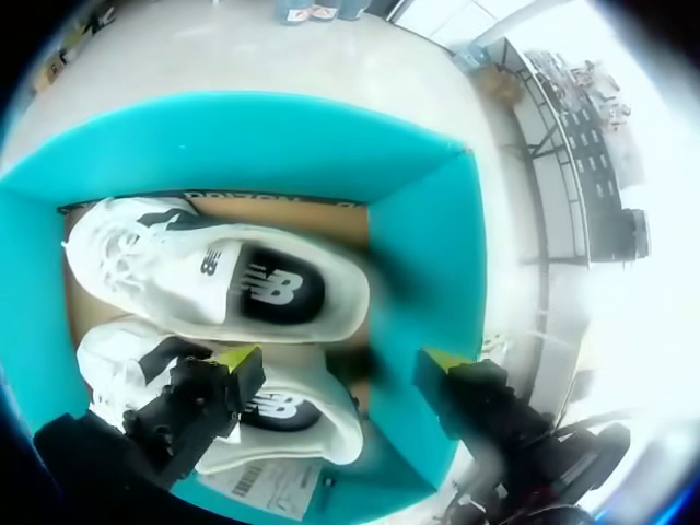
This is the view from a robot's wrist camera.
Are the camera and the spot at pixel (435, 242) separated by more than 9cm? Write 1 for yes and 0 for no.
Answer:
1
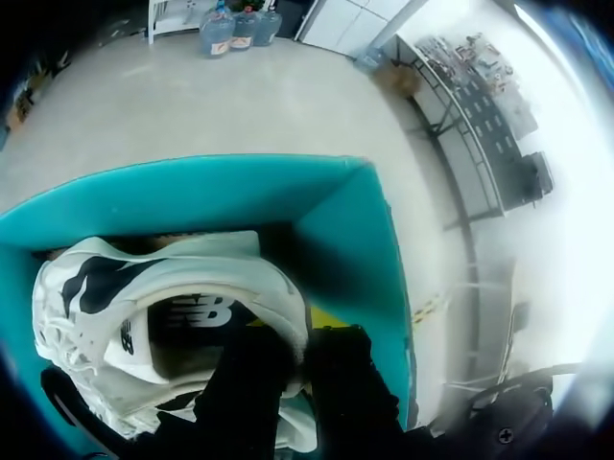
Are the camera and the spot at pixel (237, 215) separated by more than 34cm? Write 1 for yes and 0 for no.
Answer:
0
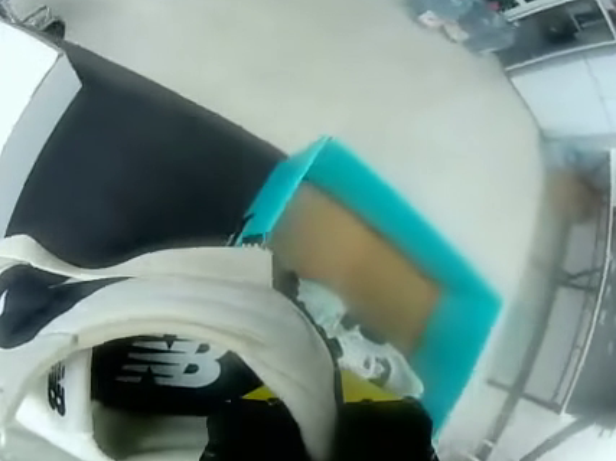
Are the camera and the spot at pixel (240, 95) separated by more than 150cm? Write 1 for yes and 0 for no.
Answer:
0
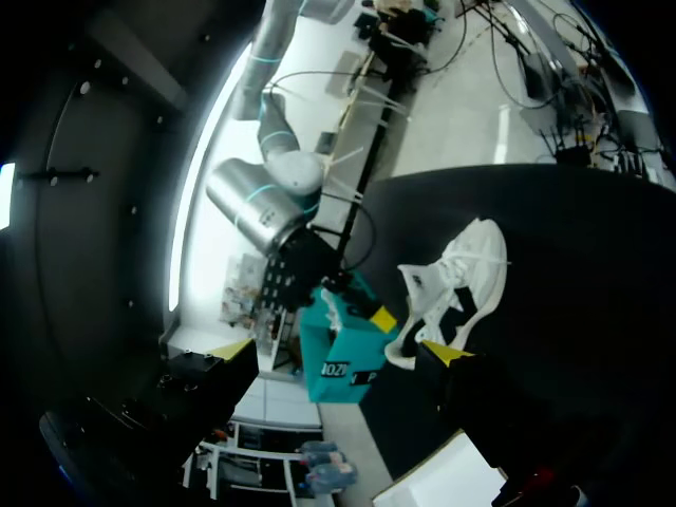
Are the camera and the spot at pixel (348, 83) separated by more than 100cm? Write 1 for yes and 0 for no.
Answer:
1
